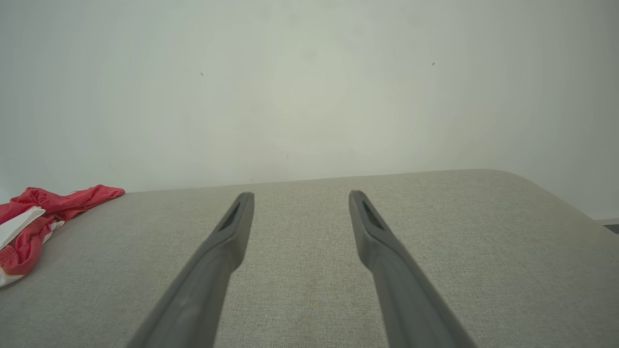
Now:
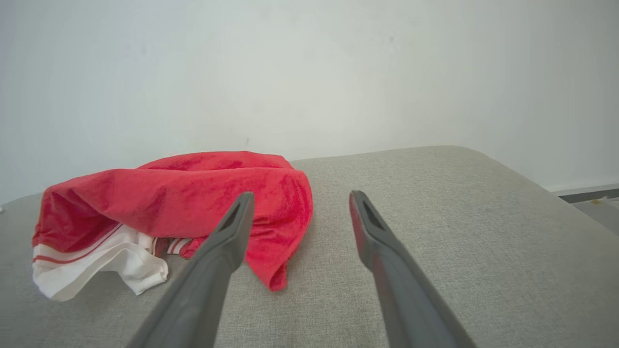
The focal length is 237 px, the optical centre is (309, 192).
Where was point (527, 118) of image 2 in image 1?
[575, 142]
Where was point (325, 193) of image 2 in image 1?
hidden
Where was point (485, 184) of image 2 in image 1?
[531, 212]
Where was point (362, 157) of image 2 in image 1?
[403, 178]
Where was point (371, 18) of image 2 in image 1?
[414, 45]
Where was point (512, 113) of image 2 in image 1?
[559, 137]
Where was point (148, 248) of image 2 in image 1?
hidden
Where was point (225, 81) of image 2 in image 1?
[273, 103]
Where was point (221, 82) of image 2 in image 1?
[269, 103]
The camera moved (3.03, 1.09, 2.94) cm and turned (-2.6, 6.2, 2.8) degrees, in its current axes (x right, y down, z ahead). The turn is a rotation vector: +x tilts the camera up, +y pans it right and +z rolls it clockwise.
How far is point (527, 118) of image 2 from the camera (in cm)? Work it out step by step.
In image 1: (575, 142)
Lens distortion: too large to triangulate
Estimated depth ≈ 64.0 cm
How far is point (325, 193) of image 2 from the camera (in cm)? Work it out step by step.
In image 1: hidden, so can't triangulate
Estimated depth ≈ 34.5 cm
